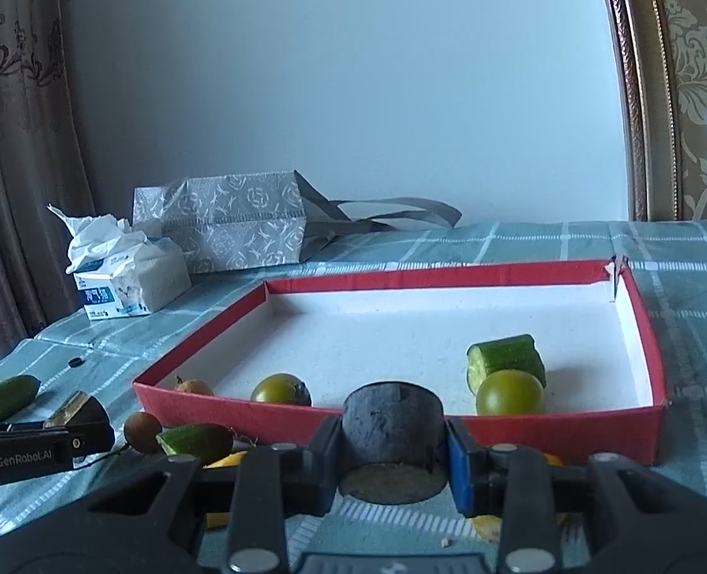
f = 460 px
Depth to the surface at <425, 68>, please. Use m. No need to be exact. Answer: around 0.70 m
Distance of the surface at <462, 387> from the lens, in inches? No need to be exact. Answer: around 11 in
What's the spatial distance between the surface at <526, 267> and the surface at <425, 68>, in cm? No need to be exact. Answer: around 50 cm
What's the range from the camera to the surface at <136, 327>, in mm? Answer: around 490 mm
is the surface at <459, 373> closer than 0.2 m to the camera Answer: no
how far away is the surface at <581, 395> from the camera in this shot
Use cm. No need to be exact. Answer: around 23 cm
